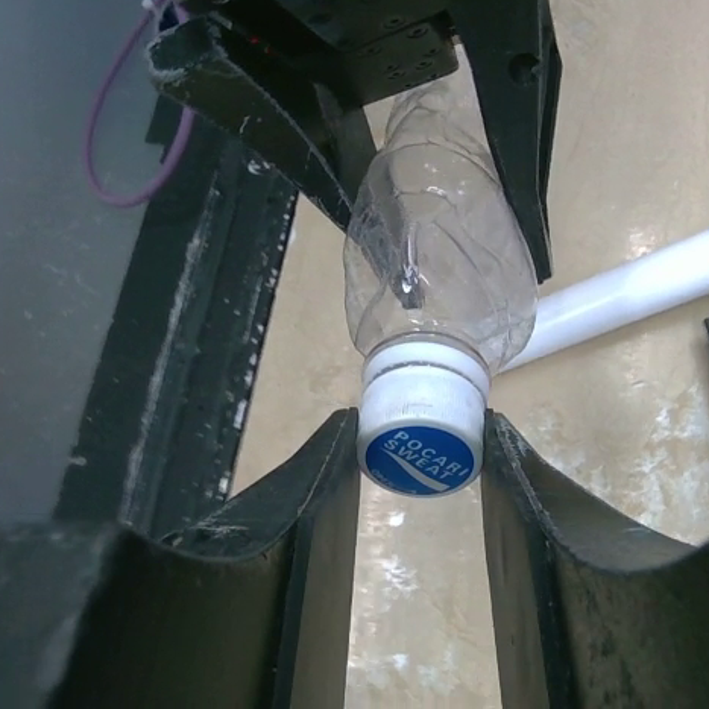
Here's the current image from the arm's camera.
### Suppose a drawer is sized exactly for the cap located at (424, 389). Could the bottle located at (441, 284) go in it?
no

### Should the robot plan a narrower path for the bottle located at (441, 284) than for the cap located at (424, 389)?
no

